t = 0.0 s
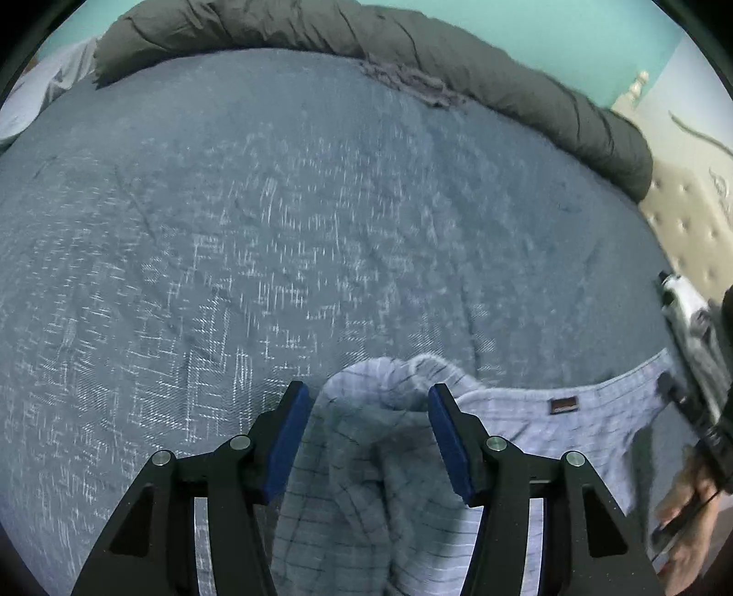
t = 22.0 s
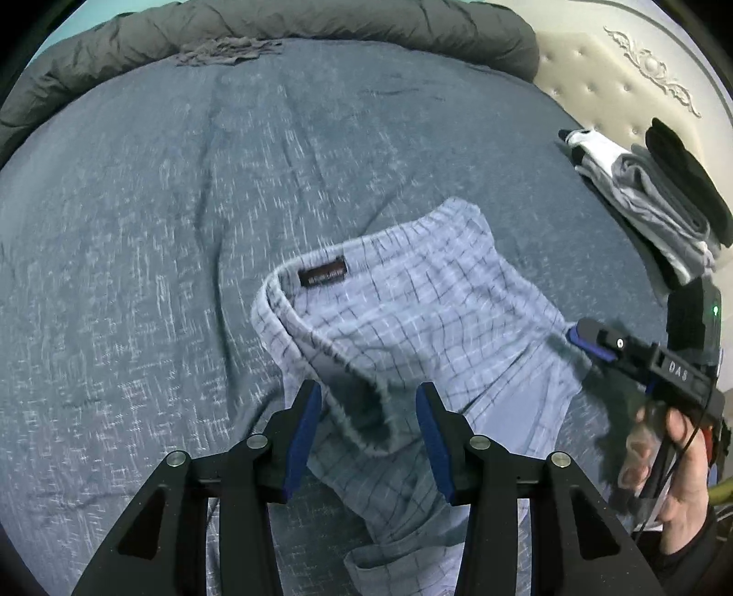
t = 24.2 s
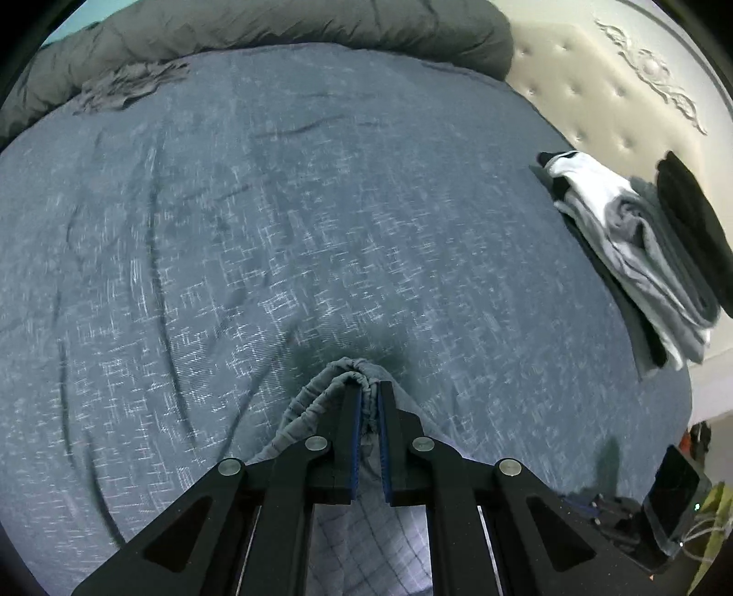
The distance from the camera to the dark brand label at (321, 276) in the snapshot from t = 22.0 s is 17.9 cm.
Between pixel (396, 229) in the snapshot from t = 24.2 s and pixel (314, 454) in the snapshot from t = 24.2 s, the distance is 21.0 cm.
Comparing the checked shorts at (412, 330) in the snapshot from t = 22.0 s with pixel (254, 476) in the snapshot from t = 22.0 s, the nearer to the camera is pixel (254, 476) in the snapshot from t = 22.0 s.
